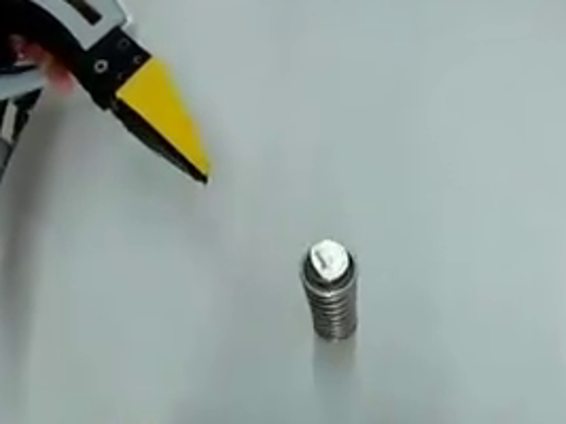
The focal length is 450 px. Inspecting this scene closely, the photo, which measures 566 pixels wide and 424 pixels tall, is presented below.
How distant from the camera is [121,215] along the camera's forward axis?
0.21m

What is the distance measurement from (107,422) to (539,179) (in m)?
0.22

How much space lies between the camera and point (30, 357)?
0.18 m

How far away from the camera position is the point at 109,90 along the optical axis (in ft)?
0.51

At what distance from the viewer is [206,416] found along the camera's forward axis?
0.15 metres

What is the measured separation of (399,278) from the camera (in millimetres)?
173

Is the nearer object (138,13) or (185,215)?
(185,215)

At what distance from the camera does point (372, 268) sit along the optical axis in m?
0.18

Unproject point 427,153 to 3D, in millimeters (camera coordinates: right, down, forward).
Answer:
(67, -28, 204)

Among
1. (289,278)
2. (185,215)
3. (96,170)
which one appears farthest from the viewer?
(96,170)

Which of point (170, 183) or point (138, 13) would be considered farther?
point (138, 13)

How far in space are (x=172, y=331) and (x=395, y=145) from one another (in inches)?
5.18

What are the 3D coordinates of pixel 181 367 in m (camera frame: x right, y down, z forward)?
(-0.042, 0.060, 0.167)

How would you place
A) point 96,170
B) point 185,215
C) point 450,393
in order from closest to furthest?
point 450,393 < point 185,215 < point 96,170

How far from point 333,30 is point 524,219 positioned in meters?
0.16

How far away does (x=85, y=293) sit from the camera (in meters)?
0.19

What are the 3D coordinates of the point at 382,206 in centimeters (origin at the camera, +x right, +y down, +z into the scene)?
(4.3, -0.3, 19.2)

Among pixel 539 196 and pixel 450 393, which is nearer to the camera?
pixel 450 393

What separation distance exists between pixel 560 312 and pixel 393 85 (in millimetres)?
144

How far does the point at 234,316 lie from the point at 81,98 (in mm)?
184

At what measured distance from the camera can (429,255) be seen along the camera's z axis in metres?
0.18

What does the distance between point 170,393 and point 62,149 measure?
16.0cm

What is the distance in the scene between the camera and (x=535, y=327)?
15.3 cm
